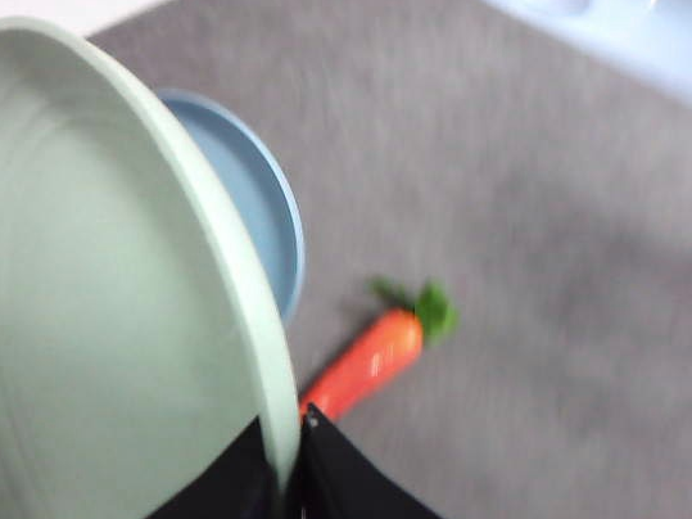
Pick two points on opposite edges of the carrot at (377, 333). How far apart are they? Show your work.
Actual span ≈ 13.9 cm
Edges: (310, 388), (438, 285)
Apparent span = √((438 - 310)² + (388 - 285)²) = 164 px
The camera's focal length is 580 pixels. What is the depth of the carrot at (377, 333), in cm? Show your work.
Distance from the camera = focal length · actual span / apparent span = 580 · 13.9 / 164 = 49.2 cm
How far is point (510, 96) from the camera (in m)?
0.680
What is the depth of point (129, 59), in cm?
66.9
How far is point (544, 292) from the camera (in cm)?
53.4
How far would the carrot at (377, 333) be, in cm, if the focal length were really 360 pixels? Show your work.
Distance from the camera = focal length · actual span / apparent span = 360 · 13.9 / 164 = 30.5 cm
